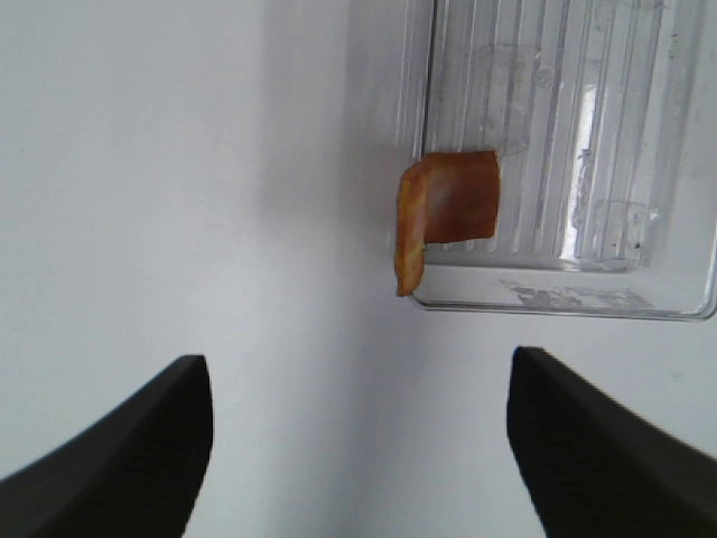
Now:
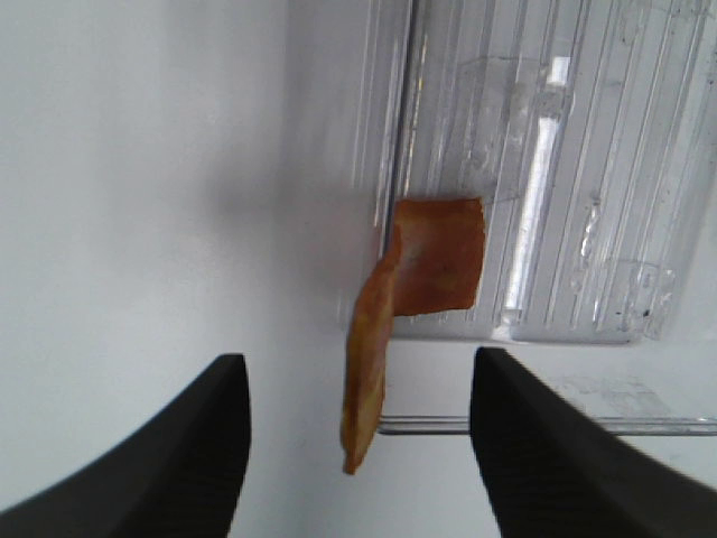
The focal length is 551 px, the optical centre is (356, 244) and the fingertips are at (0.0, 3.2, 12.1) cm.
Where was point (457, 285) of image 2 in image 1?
[480, 219]
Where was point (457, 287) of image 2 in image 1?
[480, 221]
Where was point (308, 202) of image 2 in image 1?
[364, 157]
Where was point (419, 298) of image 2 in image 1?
[450, 229]
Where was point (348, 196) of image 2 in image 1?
[393, 152]
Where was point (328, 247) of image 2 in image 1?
[379, 191]
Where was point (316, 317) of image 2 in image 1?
[369, 247]
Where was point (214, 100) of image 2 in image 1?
[297, 83]
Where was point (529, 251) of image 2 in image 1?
[536, 194]
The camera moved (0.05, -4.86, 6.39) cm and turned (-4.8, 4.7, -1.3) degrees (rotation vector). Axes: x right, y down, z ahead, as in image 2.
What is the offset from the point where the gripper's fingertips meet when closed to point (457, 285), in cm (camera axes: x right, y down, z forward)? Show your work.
Match in image 1: (480, 219)
Lens distortion: small
Without the rotation = (480, 219) rotated by (4.8, -4.7, 1.3) degrees = (435, 175)
Parallax in y = 175 - 285 = -110 px
Pixels from centre = 175 - 244 = -69 px
Depth = (focal length * move down - pixels from centre * move ahead) / parallax = (551 * (-4.86) - (-69) * 6.39) / (-110) = (-2677.86 - (-440.91)) / (-110) = -2236.95 / (-110) = 20.3 cm
Right of the camera = (x - centre x) * depth / focal length = (457 - 356) * 20.3 / 551 = 3.7 cm
Down from the camera = (y - centre y) * depth / focal length = (285 - 244) * 20.3 / 551 = 1.5 cm
Offset = (right, down, depth) - fingertips = (3.7, 1.5, 20.3) - (0.0, 3.2, 12.1) = (3.7, -1.7, 8.2) cm
Between the fingers? no
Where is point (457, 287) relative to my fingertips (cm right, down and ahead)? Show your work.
Match in image 1: (480, 221)
Lens distortion: small
Without the rotation = (480, 221) rotated by (4.8, -4.7, 1.3) degrees = (435, 177)
Parallax in y = 177 - 287 = -110 px
Pixels from centre = 177 - 244 = -67 px
Depth = (focal length * move down - pixels from centre * move ahead) / parallax = (551 * (-4.86) - (-67) * 6.39) / (-110) = (-2677.86 - (-428.13)) / (-110) = -2249.73 / (-110) = 20.5 cm
Right of the camera = (x - centre x) * depth / focal length = (457 - 356) * 20.5 / 551 = 3.8 cm
Down from the camera = (y - centre y) * depth / focal length = (287 - 244) * 20.5 / 551 = 1.6 cm
Offset = (right, down, depth) - fingertips = (3.8, 1.6, 20.5) - (0.0, 3.2, 12.1) = (3.8, -1.6, 8.4) cm
Between the fingers? no
